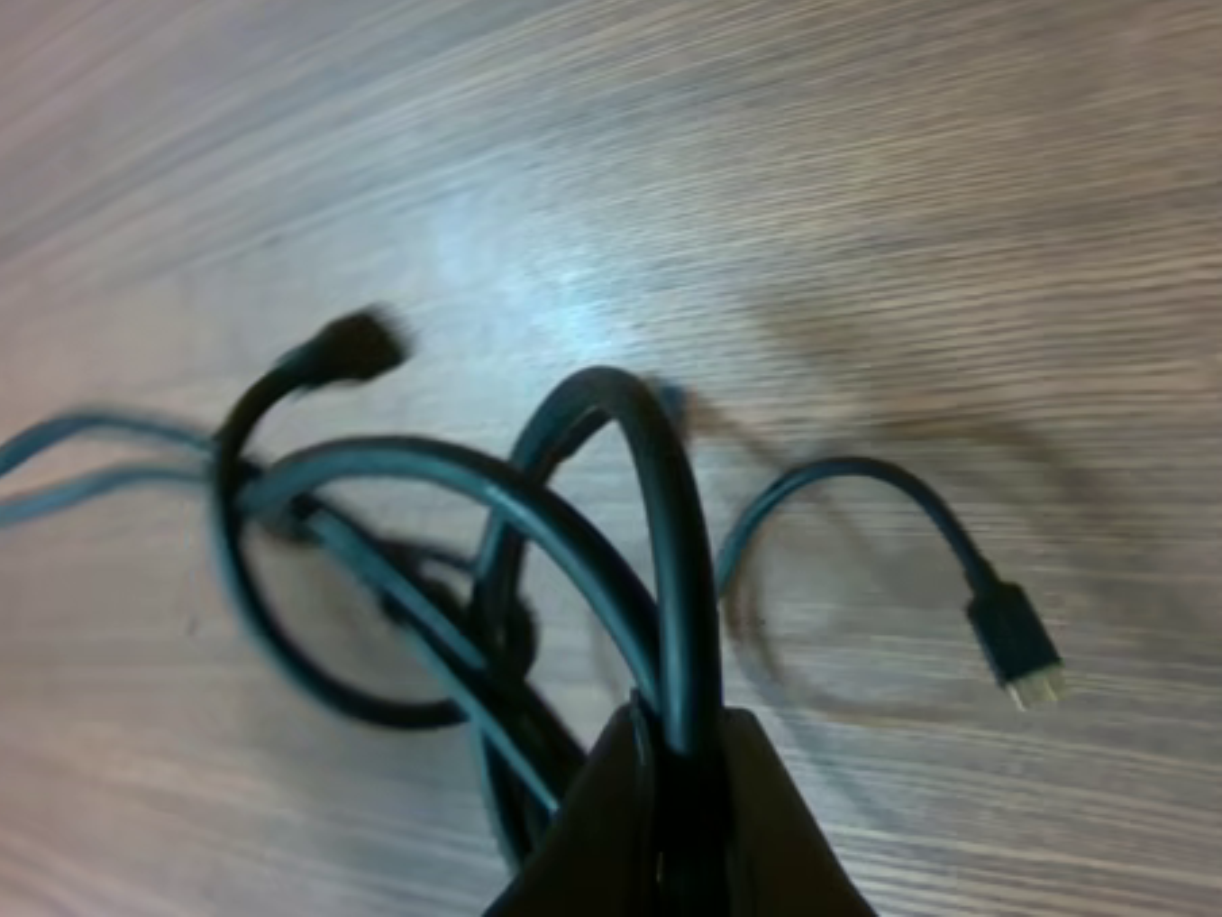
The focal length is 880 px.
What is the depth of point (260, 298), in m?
0.376
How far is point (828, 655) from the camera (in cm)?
26.5
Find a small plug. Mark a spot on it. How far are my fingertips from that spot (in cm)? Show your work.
Where the fingertips would meet: pixel (686, 750), depth: about 9.5 cm
Small plug: pixel (1025, 661), depth: about 23.2 cm
Ahead = object depth - fingertip depth = 23.2 - 9.5 = 13.7 cm
Right of the fingertips: about 9.0 cm
Down from the fingertips: about 2.7 cm
Distance = sqrt(ahead^2 + right^2 + down^2) = sqrt(13.7^2 + 9.0^2 + 2.7^2) = 16.6 cm
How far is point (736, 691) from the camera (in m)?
0.280
